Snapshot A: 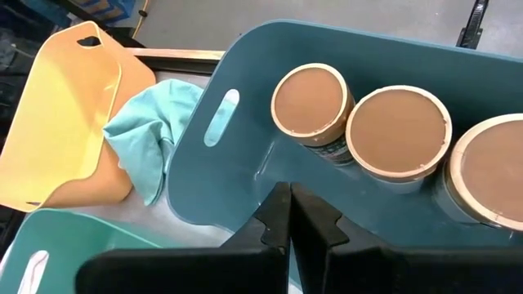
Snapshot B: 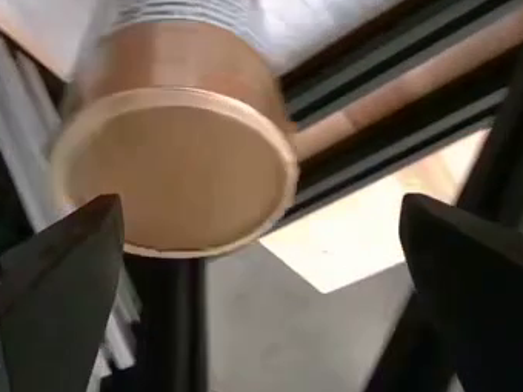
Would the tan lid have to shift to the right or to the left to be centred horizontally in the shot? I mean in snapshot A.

left

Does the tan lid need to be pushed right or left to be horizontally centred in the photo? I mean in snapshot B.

right

